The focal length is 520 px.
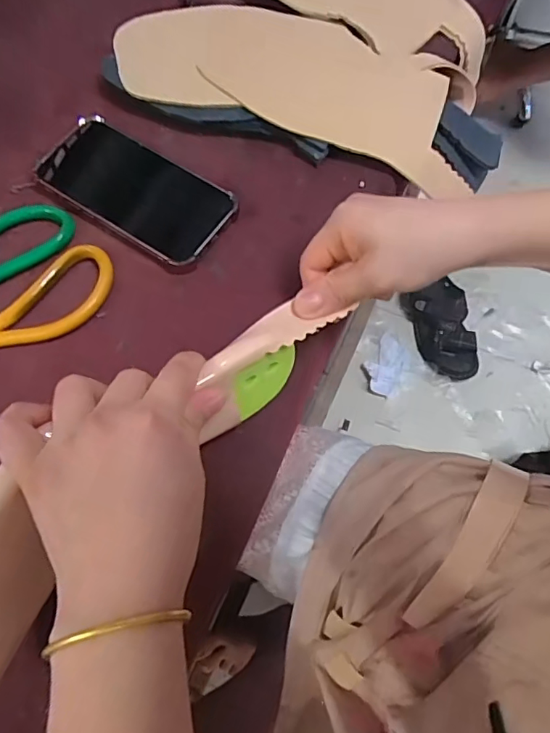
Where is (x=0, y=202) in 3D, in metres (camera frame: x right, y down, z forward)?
(-0.207, -0.124, 0.391)

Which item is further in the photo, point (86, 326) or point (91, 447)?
point (86, 326)

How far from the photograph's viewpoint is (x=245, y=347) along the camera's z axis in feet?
0.990

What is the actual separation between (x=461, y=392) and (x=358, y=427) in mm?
229

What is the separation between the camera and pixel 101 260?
0.374 m

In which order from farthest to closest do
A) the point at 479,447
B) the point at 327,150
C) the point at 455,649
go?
the point at 479,447
the point at 327,150
the point at 455,649

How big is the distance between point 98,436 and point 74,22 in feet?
1.430

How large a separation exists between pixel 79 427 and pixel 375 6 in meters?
0.459

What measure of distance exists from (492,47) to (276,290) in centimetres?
119.3

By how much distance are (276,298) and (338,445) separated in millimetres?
128

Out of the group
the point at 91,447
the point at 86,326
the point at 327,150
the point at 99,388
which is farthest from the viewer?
the point at 327,150

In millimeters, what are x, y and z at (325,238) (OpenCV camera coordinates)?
(32, -80, 325)

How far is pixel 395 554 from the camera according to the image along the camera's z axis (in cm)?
35.1

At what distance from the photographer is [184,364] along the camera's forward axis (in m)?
0.275

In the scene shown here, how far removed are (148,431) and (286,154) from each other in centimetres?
27.7

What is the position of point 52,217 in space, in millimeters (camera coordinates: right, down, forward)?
(-165, -111, 385)

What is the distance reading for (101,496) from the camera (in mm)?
221

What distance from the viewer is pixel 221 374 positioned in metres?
0.290

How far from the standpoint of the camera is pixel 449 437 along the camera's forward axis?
1.036m

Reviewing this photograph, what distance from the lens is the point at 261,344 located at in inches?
12.06

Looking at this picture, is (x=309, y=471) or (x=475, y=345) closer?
(x=309, y=471)

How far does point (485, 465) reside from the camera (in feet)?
1.309

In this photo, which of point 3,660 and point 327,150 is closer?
point 3,660
